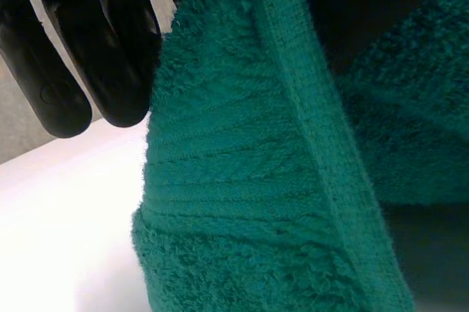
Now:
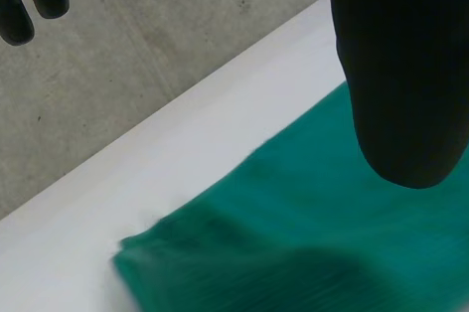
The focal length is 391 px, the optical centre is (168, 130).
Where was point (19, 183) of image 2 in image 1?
[41, 126]
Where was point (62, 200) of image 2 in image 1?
[76, 148]
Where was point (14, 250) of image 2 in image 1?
[28, 183]
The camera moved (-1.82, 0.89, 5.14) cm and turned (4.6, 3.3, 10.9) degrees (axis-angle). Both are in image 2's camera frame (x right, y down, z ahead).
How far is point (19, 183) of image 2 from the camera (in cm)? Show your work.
Match in image 1: (41, 126)
Lens distortion: small
Without the rotation = (41, 126) rotated by (-4.6, -3.3, -10.9) degrees = (20, 184)
Shift in x = 20 - 19 = 1 px, too small to triangulate
Depth ≈ 62.0 cm
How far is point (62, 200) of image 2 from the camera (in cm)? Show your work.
Match in image 1: (76, 148)
Lens distortion: small
Without the rotation = (76, 148) rotated by (-4.6, -3.3, -10.9) degrees = (59, 200)
Shift in x = 59 - 62 = -3 px, too small to triangulate
Depth ≈ 54.1 cm
